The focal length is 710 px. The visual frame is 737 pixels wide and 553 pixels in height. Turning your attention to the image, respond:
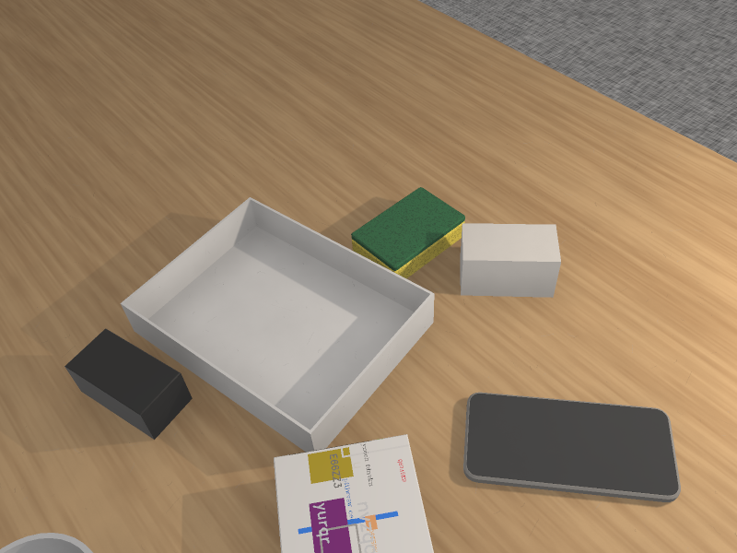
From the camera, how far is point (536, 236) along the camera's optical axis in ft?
1.947

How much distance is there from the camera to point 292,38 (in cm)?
91.0

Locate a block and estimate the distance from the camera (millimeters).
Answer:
(508, 260), 577 millimeters

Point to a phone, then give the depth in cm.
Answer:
(570, 447), 50.6 cm

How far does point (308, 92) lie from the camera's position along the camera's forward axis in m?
0.828

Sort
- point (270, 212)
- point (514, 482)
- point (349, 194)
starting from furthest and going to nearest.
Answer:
point (349, 194) > point (270, 212) > point (514, 482)

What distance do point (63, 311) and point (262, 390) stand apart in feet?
0.681

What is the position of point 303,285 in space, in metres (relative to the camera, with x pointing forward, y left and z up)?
(0.627, 0.058, -0.008)

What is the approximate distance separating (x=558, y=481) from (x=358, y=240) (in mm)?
263

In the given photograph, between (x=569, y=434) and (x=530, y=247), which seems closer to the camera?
(x=569, y=434)

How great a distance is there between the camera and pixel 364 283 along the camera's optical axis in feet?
2.041

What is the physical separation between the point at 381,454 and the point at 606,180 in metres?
0.383

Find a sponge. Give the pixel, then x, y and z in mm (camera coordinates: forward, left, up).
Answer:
[409,233], at (629, -36, 38)

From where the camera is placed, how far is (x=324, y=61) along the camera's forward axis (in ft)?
2.855

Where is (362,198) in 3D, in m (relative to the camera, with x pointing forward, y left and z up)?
(0.702, 0.006, 0.077)

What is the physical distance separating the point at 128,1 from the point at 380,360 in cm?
73.4

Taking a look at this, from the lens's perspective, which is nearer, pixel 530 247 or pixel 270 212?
pixel 530 247

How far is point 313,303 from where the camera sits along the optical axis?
2.011ft

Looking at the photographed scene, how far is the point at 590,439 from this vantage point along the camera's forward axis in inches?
20.05

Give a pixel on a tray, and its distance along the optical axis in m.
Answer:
[282, 321], 0.602 m

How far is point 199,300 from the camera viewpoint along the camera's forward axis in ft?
2.042
